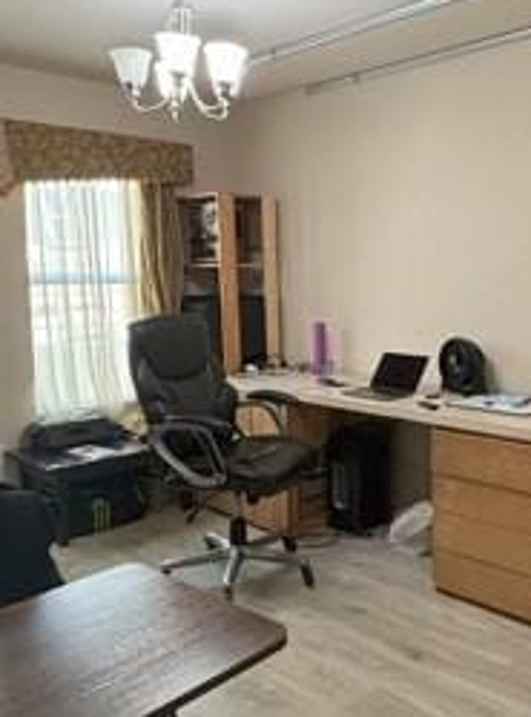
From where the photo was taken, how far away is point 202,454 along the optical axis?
10.7ft

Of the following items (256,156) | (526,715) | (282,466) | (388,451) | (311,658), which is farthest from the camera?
(256,156)

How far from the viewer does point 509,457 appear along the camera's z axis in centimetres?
266

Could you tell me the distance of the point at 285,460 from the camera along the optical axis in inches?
125

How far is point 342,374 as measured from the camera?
4.02 m

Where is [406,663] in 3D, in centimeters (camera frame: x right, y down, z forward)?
(49, 103, 248)

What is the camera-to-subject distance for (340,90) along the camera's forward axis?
3897mm

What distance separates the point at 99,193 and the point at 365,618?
268 centimetres

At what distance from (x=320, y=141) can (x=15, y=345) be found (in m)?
1.94

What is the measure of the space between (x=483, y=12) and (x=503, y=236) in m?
0.94

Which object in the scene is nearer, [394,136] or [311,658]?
[311,658]

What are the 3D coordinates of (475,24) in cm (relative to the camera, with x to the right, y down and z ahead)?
(89, -140, 297)

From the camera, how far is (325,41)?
10.6 feet

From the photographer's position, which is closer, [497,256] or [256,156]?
[497,256]

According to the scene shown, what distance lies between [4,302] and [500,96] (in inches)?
104

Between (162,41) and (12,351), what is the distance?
7.01ft

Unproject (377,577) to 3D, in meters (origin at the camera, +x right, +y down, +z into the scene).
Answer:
(0.50, 0.94, 3.17)

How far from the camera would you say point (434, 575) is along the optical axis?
9.75ft

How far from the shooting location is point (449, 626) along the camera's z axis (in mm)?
2707

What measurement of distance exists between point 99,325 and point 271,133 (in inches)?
59.0

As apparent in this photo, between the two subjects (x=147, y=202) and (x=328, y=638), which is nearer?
(x=328, y=638)

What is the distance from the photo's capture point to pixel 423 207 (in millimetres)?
3564

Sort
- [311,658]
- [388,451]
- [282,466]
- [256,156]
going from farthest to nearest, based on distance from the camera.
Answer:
1. [256,156]
2. [388,451]
3. [282,466]
4. [311,658]
